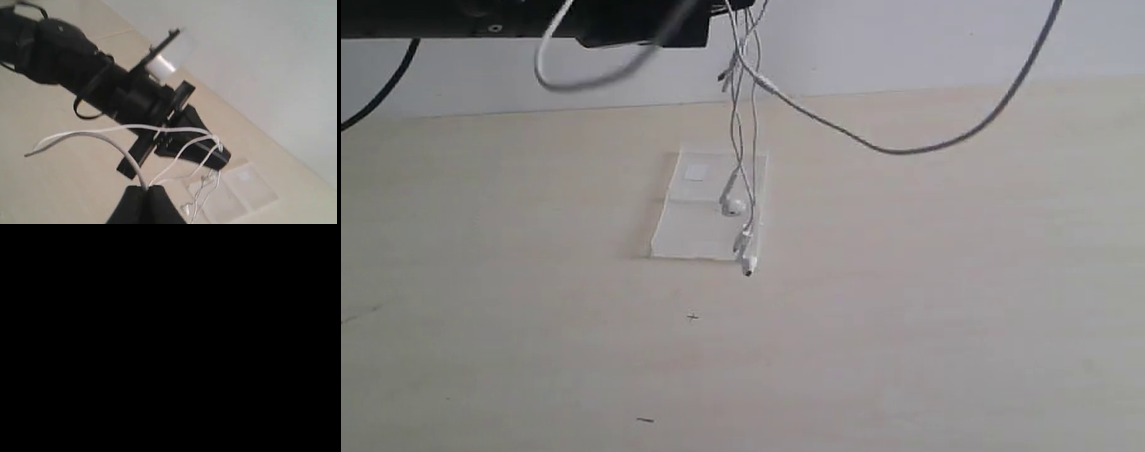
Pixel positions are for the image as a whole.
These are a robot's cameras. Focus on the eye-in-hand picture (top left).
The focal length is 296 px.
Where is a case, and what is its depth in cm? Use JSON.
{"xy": [246, 191], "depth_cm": 69.4}
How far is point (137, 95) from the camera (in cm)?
32.9
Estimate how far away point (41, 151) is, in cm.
70.0
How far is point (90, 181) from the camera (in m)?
0.672
